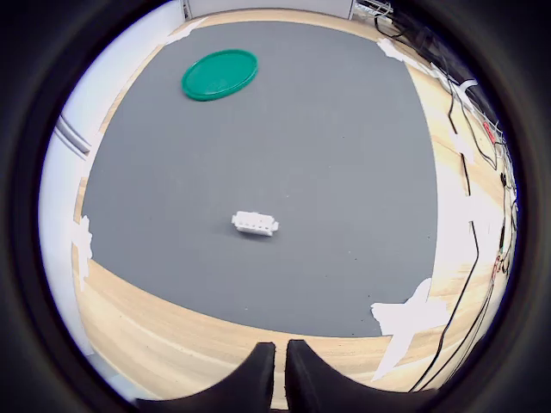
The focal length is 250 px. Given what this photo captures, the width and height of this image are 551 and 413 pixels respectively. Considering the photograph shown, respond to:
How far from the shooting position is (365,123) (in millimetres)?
194

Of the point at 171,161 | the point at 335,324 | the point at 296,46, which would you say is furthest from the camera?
the point at 296,46

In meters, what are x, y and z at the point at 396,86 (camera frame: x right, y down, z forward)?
(0.140, -0.150, 0.206)

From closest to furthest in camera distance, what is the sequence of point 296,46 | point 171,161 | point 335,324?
point 335,324
point 171,161
point 296,46

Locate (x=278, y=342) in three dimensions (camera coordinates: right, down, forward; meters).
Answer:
(0.000, 0.099, 0.163)

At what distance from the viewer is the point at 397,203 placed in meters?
0.180

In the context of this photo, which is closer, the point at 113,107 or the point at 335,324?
the point at 335,324

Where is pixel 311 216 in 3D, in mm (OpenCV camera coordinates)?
(24, 2, 179)

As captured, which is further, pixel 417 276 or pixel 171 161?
pixel 171 161

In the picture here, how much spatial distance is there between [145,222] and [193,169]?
0.063 meters

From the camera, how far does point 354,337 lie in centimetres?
16.1

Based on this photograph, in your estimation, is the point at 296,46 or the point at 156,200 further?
the point at 296,46

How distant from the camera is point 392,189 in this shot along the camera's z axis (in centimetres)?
18.2

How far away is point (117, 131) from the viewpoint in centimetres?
20.3

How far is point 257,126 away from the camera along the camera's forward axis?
194 mm

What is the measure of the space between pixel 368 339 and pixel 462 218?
161 millimetres

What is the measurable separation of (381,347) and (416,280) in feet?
0.221

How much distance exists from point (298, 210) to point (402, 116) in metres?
0.152

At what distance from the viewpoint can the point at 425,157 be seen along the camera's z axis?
0.188 metres

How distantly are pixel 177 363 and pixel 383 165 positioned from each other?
0.261m

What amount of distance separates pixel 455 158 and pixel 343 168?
0.161 m

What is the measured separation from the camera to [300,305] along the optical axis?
168 millimetres

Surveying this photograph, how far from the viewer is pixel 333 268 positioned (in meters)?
0.172
